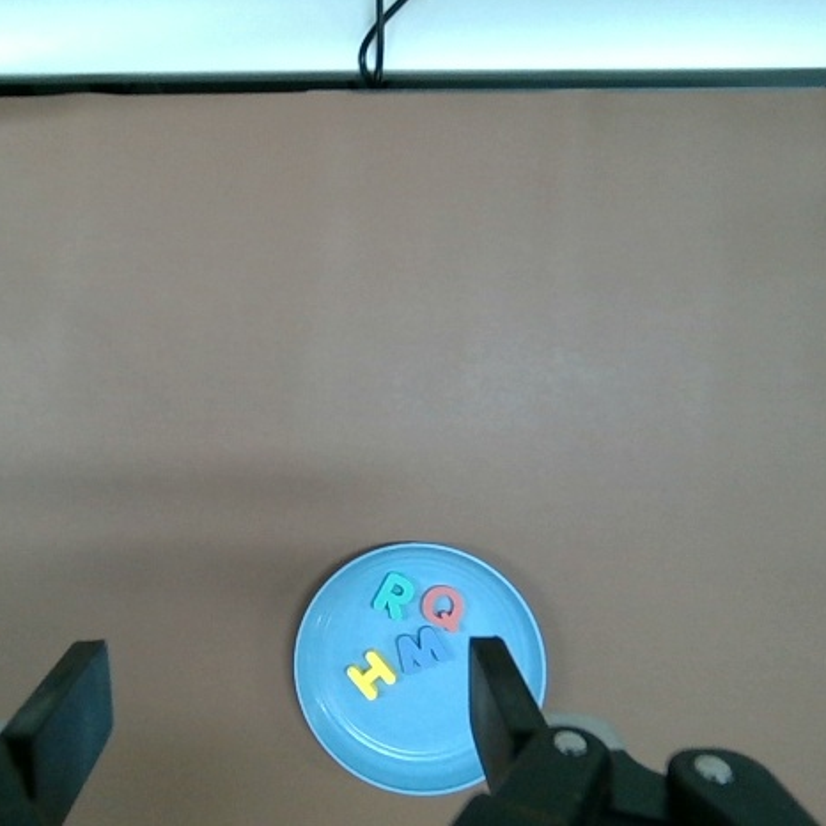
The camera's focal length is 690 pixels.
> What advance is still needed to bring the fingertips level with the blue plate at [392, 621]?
378 millimetres
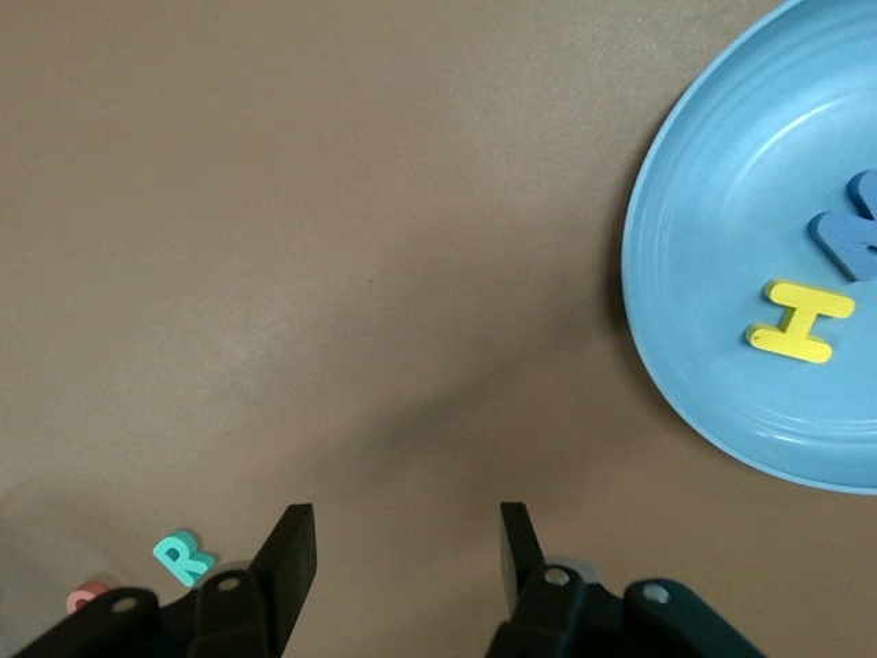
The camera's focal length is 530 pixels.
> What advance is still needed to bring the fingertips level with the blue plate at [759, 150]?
57 millimetres
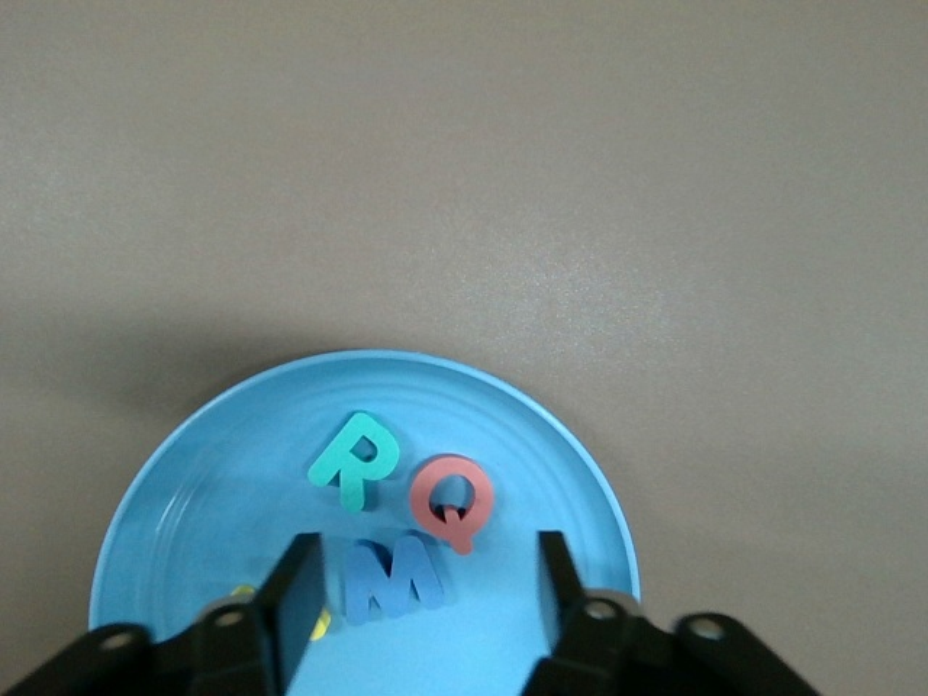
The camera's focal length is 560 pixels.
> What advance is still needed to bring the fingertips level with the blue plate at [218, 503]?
47 millimetres
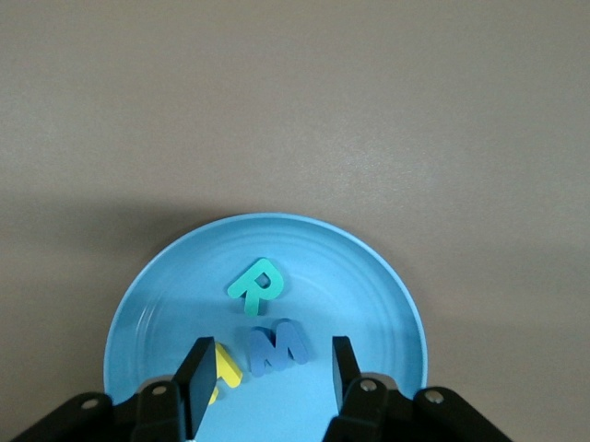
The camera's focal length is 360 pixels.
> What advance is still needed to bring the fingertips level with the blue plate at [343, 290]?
71 millimetres
